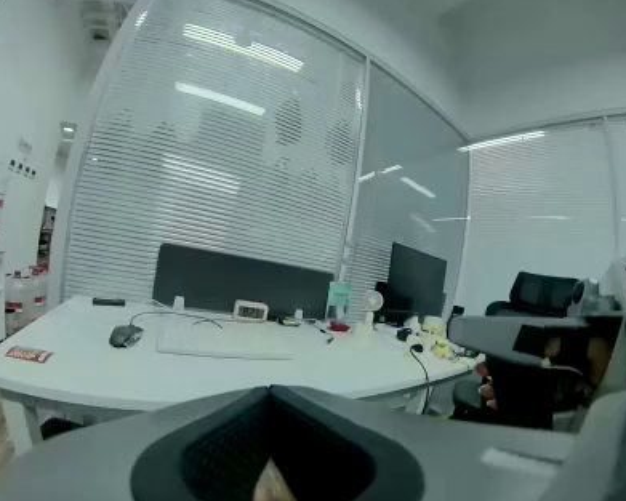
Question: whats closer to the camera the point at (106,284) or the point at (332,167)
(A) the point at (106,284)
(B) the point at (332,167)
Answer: (A) the point at (106,284)

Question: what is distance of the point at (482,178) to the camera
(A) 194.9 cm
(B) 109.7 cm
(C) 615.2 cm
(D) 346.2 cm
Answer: (A) 194.9 cm

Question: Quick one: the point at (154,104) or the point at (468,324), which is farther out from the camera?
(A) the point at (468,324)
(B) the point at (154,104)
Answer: (B) the point at (154,104)

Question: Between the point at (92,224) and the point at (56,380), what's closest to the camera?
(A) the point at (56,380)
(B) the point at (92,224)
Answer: (A) the point at (56,380)

